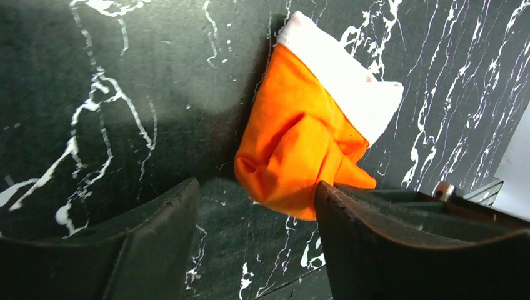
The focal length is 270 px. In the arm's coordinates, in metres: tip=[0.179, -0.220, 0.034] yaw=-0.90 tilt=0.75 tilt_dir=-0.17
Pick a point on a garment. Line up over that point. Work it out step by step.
Garment: pixel (324, 109)
Spot straight below the gripper: (255, 184)
Gap right in the picture ≈ 0.037 m
Gap up in the picture ≈ 0.040 m
Picture right, in the arm's axes = (cos(yaw), sin(yaw)) = (cos(-0.90), sin(-0.90)) = (0.622, -0.783)
Picture up, in the arm's axes = (-sin(yaw), cos(yaw)) = (0.783, 0.622)
Move = gap right × picture right + gap up × picture up = 0.037 × (0.622, -0.783) + 0.040 × (0.783, 0.622) = (0.054, -0.004) m
Target = tip + move = (0.179, -0.220) + (0.054, -0.004) = (0.233, -0.224) m
Distance to move = √(0.054² + (-0.004)²) = 0.054 m
Lined up to begin with (within 0.02 m)? 0.054 ≥ 0.02, so no
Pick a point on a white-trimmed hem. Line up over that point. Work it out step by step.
White-trimmed hem: pixel (367, 99)
Spot straight below the gripper: (255, 184)
Gap right in the picture ≈ 0.075 m
Gap up in the picture ≈ 0.040 m
Picture right, in the arm's axes = (cos(yaw), sin(yaw)) = (cos(-0.90), sin(-0.90)) = (0.622, -0.783)
Picture up, in the arm's axes = (-sin(yaw), cos(yaw)) = (0.783, 0.622)
Move = gap right × picture right + gap up × picture up = 0.075 × (0.622, -0.783) + 0.040 × (0.783, 0.622) = (0.078, -0.034) m
Target = tip + move = (0.179, -0.220) + (0.078, -0.034) = (0.257, -0.254) m
Distance to move = √(0.078² + (-0.034)²) = 0.085 m
Lined up to begin with (within 0.02 m)? 0.085 ≥ 0.02, so no
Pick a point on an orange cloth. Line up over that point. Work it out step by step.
Orange cloth: pixel (302, 148)
Spot straight below the gripper: (255, 184)
Gap right in the picture ≈ 0.016 m
Gap up in the picture ≈ 0.024 m
Picture right, in the arm's axes = (cos(yaw), sin(yaw)) = (cos(-0.90), sin(-0.90)) = (0.622, -0.783)
Picture up, in the arm's axes = (-sin(yaw), cos(yaw)) = (0.783, 0.622)
Move = gap right × picture right + gap up × picture up = 0.016 × (0.622, -0.783) + 0.024 × (0.783, 0.622) = (0.029, 0.002) m
Target = tip + move = (0.179, -0.220) + (0.029, 0.002) = (0.208, -0.218) m
Distance to move = √(0.029² + 0.002²) = 0.029 m
Lined up to begin with (within 0.02 m)? 0.029 ≥ 0.02, so no
